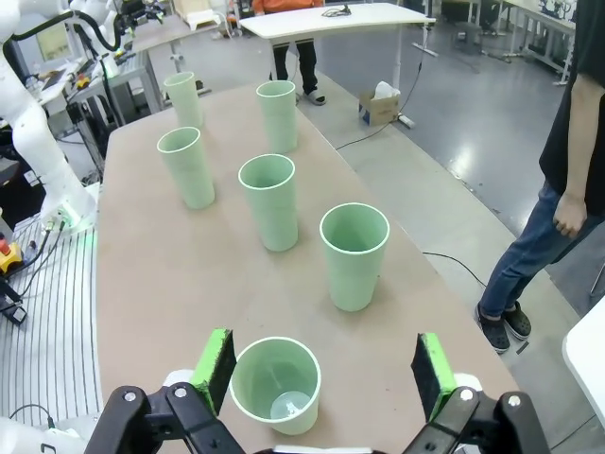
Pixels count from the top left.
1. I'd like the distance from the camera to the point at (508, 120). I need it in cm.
Approx. 211.6 centimetres
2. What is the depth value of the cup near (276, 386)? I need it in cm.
Approx. 42.6 centimetres
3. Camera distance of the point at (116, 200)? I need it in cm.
Approx. 89.7 centimetres
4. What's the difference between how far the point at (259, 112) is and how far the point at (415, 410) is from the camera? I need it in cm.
Approx. 62.0 centimetres
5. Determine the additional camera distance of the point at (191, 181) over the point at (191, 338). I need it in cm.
Approx. 14.6 centimetres
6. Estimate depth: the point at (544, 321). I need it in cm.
Approx. 107.5 centimetres
